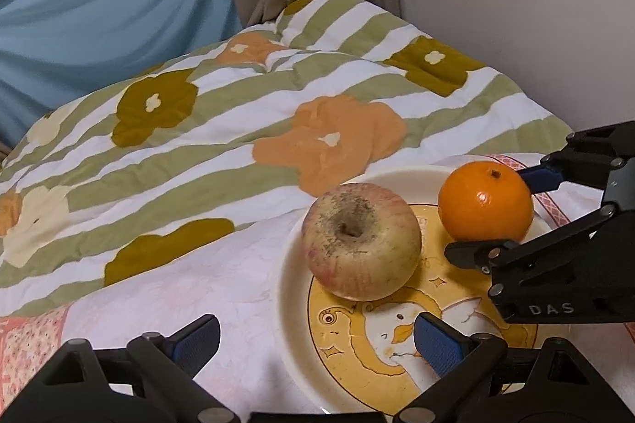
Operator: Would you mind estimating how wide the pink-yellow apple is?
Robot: 7.0cm
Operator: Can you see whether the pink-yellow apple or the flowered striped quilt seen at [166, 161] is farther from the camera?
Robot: the flowered striped quilt
